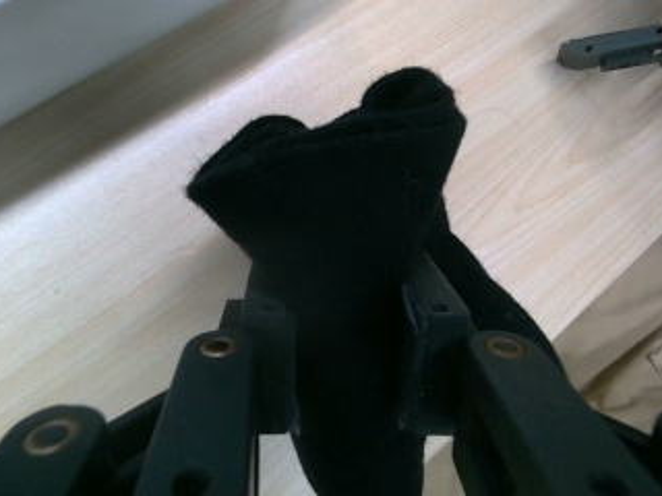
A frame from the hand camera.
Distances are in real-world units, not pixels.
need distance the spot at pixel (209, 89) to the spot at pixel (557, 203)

Somewhere around 7 inches.

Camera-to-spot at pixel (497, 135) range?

Around 9 inches.

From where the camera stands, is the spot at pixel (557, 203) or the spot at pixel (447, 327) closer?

Looks like the spot at pixel (447, 327).

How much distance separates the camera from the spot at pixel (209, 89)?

Estimated at 7 inches.

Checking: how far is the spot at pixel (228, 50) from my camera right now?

Roughly 7 inches from the viewpoint.

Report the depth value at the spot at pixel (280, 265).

Around 3 inches.

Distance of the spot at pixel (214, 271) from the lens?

About 7 inches.

